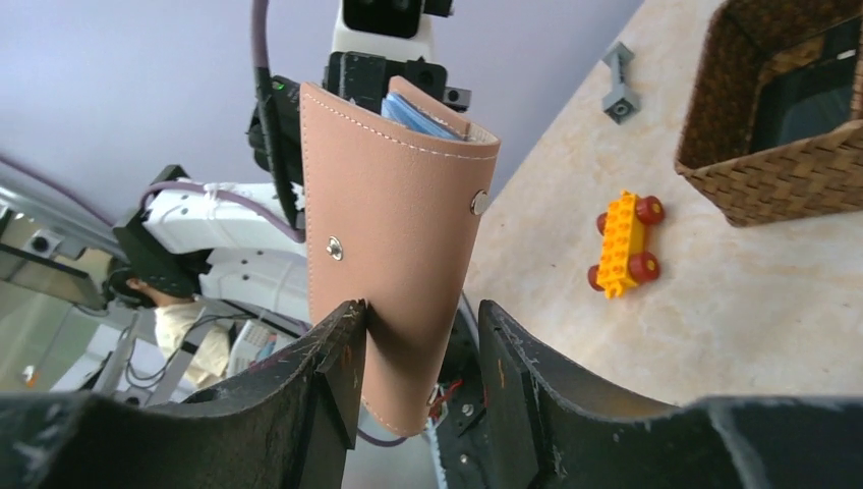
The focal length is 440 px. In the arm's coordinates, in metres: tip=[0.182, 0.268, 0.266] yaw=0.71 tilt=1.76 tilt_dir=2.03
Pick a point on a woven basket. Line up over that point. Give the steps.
Woven basket: pixel (795, 180)
Spot straight below the gripper: below the picture
Gap right in the picture ≈ 0.137 m
Gap up in the picture ≈ 0.145 m
Picture right, in the arm's axes = (cos(yaw), sin(yaw)) = (cos(0.71), sin(0.71)) = (0.758, 0.652)
Picture up, in the arm's axes = (-sin(yaw), cos(yaw)) = (-0.652, 0.758)
Move = gap right * picture right + gap up * picture up = 0.137 * (0.758, 0.652) + 0.145 * (-0.652, 0.758) = (0.009, 0.199) m
Target = tip + move = (0.182, 0.268) + (0.009, 0.199) = (0.191, 0.467) m
Length of the move = sqrt(0.009^2 + 0.199^2) = 0.199 m
Lined up to begin with (within 0.02 m)? 0.199 >= 0.02, so no
